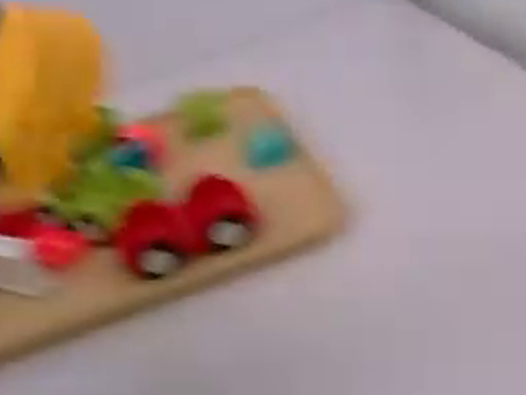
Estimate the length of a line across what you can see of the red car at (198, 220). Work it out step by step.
Real span: about 9.0 cm
Opposite edges: (119, 253), (249, 200)
Span in pixels = sqrt((249 - 119)^2 + (253 - 200)^2) = 140 px
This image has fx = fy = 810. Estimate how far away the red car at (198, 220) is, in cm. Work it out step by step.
Distance = focal length * real span / span in pixels = 810 * 9.0 / 140 = 52.1 cm
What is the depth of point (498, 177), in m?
0.52
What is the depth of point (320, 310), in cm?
45.2
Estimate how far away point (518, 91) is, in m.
0.61
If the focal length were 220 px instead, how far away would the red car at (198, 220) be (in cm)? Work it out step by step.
Distance = focal length * real span / span in pixels = 220 * 9.0 / 140 = 14.1 cm
